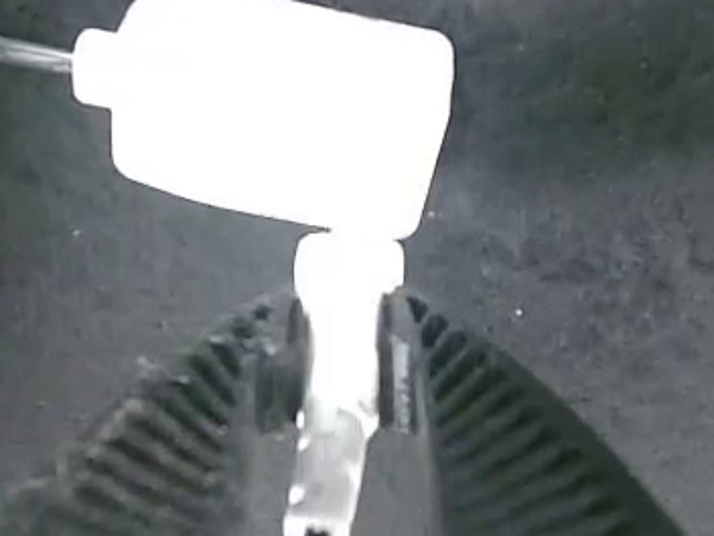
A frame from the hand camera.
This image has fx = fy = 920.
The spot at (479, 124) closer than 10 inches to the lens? yep
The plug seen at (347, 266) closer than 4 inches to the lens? nope
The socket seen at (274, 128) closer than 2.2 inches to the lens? nope
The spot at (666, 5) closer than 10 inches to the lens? yep
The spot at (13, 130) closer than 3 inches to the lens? nope
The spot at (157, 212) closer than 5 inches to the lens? nope
